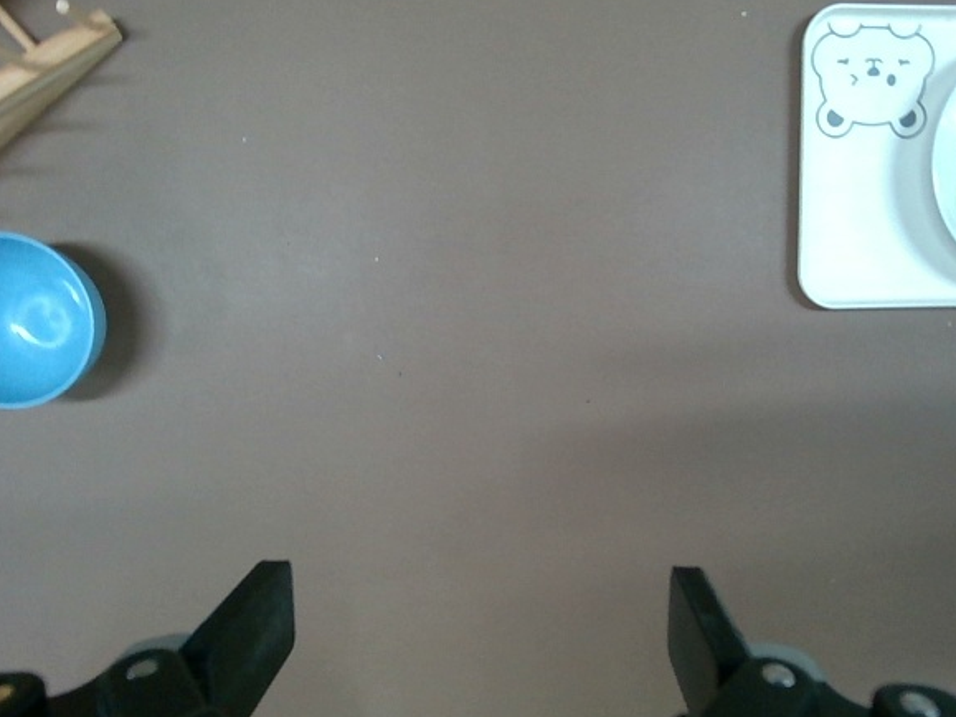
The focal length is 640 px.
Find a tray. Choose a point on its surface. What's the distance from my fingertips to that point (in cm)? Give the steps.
Where the fingertips would meet: pixel (483, 601), depth ≈ 16.4 cm
Tray: pixel (875, 245), depth ≈ 59.0 cm
Forward = object depth - fingertip depth = 59.0 - 16.4 = 42.6 cm
Right of the fingertips ≈ 33.7 cm
Down from the fingertips ≈ -16.8 cm
Straight-line distance = sqrt(forward^2 + right^2 + down^2) = sqrt(42.6^2 + 33.7^2 + (-16.8)^2) = 56.9 cm
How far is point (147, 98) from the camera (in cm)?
53.6
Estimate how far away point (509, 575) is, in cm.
59.4
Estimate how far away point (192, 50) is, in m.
0.535
